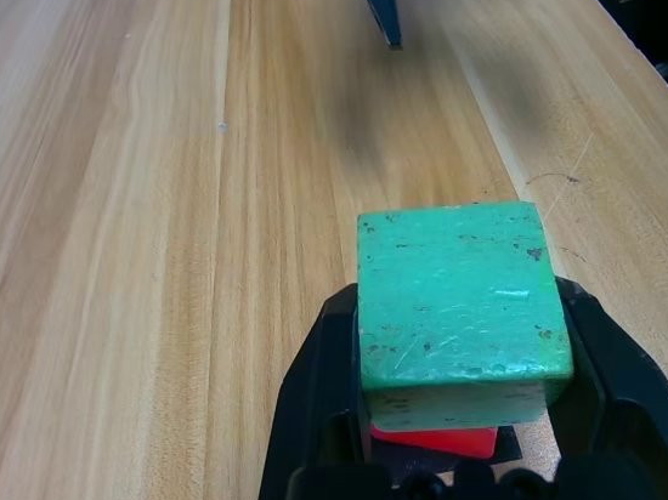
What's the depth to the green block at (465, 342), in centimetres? 9.6
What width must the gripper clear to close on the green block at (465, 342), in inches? 1.6
